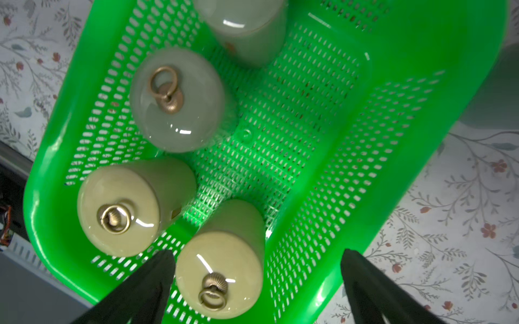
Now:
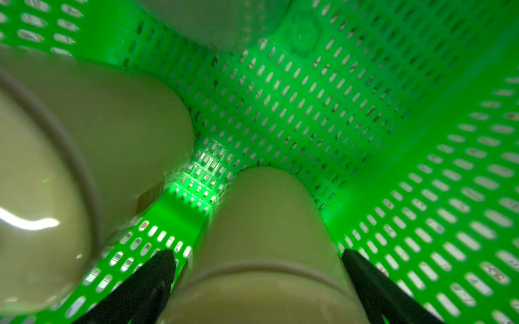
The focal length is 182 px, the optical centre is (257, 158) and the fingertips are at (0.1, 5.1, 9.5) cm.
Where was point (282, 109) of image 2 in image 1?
[241, 167]
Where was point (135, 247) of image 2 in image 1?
[160, 244]
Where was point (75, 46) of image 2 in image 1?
[141, 154]
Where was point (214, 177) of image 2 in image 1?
[207, 207]
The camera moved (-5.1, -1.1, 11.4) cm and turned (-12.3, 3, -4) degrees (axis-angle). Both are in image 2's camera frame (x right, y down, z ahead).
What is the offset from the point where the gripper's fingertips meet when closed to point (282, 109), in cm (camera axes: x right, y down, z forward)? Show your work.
In image 1: (241, 167)
Lens distortion: small
Without the rotation = (241, 167) rotated by (12.3, -3, 4) degrees = (232, 126)
Parallax in x = 232 - 282 = -50 px
Pixels from centre = 232 - 257 = -25 px
Depth = (focal length * move right - pixels from centre * move ahead) / parallax = (182 * (-5.1) - (-25) * 11.4) / (-50) = (-928.2 - (-285)) / (-50) = -643.2 / (-50) = 12.9 cm
Right of the camera: about 1.8 cm
Down from the camera: about -3.3 cm
From the fingertips = (right, down, depth) - fingertips = (1.8, -3.3, 12.9) - (0.1, 5.1, 9.5) = (1.7, -8.4, 3.4) cm
Between the fingers? no
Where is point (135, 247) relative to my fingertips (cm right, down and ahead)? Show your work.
In image 1: (160, 244)
Lens distortion: small, but non-square pixels can throw off triangulation
Estimated depth: about 12.6 cm
Right of the camera: about -8.5 cm
Down from the camera: about 5.8 cm
From the fingertips = (right, down, depth) - fingertips = (-8.5, 5.8, 12.6) - (0.1, 5.1, 9.5) = (-8.6, 0.7, 3.1) cm
Between the fingers? no
